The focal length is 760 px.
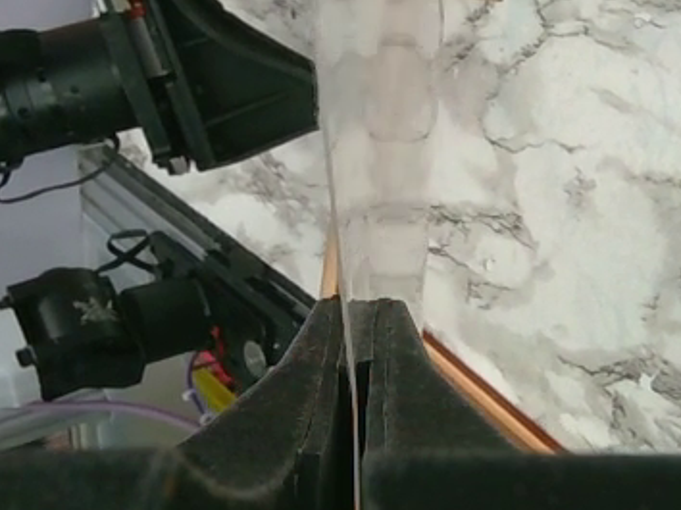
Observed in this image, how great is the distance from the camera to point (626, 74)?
284 mm

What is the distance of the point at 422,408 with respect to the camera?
8.8 centimetres

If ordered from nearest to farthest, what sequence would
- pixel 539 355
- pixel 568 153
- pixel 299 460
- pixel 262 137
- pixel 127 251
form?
pixel 299 460, pixel 568 153, pixel 539 355, pixel 262 137, pixel 127 251

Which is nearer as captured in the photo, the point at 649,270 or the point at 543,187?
the point at 649,270

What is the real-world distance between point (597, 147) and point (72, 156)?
667 millimetres

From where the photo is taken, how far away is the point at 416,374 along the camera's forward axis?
3.91 inches

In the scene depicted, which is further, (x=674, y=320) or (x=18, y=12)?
(x=18, y=12)

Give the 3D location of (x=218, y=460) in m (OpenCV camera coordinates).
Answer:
(-0.011, 0.019, 0.072)

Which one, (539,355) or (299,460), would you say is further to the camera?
(539,355)

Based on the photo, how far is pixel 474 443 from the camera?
76mm

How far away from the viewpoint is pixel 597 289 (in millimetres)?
319

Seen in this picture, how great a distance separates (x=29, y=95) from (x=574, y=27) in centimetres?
24.9

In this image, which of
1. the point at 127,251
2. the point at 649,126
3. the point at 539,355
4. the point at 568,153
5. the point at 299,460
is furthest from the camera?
the point at 127,251

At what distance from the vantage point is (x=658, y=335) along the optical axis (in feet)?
0.98

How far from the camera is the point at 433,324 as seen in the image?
0.41m

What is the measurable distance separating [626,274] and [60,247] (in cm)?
70.5

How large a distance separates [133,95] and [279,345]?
247mm

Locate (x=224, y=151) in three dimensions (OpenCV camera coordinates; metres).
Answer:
(-0.059, -0.053, 0.389)

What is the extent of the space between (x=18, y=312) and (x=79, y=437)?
342 millimetres

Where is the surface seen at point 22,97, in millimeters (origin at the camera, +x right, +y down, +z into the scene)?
(-148, -74, 359)

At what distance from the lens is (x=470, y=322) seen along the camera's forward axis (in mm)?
389

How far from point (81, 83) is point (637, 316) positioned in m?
0.27

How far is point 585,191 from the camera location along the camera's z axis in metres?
0.31
